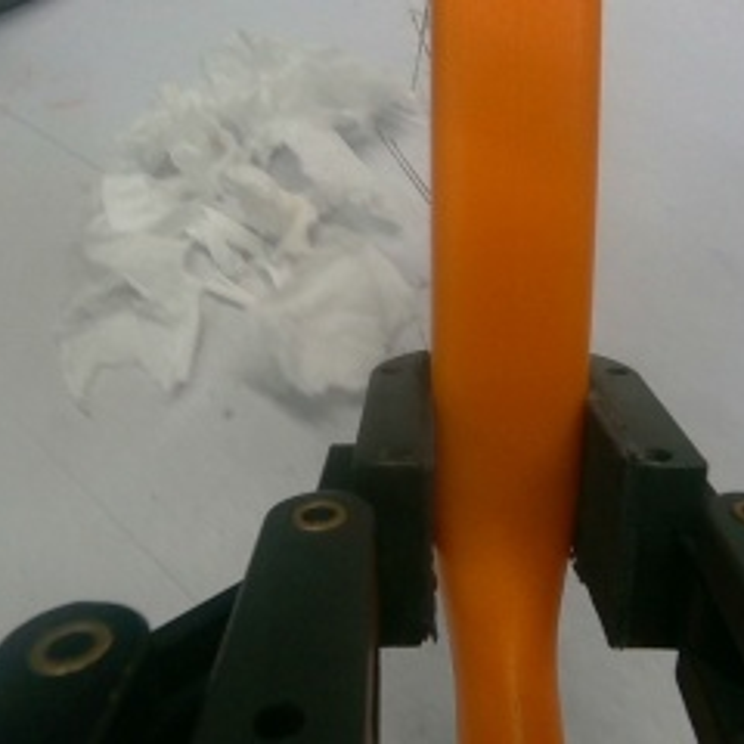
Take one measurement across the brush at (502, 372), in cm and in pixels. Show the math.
Physical size ≈ 2.1 cm
Opposite edges: (432, 372), (587, 372)
Size in the image = 587 − 432 = 155 px
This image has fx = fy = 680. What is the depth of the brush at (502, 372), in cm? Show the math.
Depth = focal length × physical size / size in the image = 680 × 2.1 / 155 = 9.2 cm
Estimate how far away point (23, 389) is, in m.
0.229
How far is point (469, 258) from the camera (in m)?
0.086
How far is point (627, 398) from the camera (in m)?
0.092
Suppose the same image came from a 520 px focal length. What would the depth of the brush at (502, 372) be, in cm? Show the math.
Depth = focal length × physical size / size in the image = 520 × 2.1 / 155 = 7.0 cm
